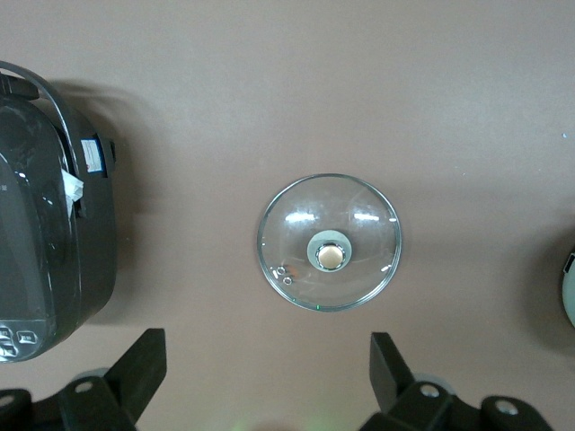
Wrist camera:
Checking: how far is point (398,45) from my camera right now? Tell me briefly.
About 52.2 cm.
Please report the distance between the lens and the lid at (296,234). Tell me briefly.
Estimated at 58.3 cm.
which one closer to camera, point (90,224) or point (307,292)? Answer in a sentence.
That's point (90,224).
What's the distance to point (192,151) from the camera position? Answer in a sentence.
Point (192,151) sits about 56.7 cm away.
distance camera point (473,377)
Answer in a sentence.
Its depth is about 63.0 cm.
I'm checking: point (468,241) further than 40 cm from the camera? (yes/no)
yes
From the camera, how far is point (236,245)? Tell me briefly.
Maybe 59.8 cm.
